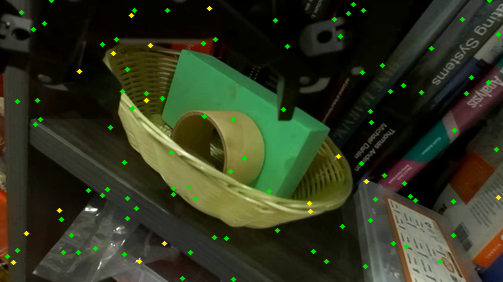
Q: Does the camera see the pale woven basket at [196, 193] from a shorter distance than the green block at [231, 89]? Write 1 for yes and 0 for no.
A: 1
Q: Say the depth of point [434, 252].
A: 24.4 centimetres
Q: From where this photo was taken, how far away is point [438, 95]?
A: 25.7 centimetres
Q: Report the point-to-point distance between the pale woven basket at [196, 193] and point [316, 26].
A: 12.8 centimetres
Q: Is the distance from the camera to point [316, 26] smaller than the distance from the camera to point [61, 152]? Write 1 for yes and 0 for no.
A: 1
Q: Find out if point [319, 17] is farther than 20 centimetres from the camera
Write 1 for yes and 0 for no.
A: 1
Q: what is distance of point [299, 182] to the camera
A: 24.0 centimetres
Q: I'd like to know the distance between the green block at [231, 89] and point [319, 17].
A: 13.8 centimetres
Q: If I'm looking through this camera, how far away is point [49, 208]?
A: 29.8 centimetres
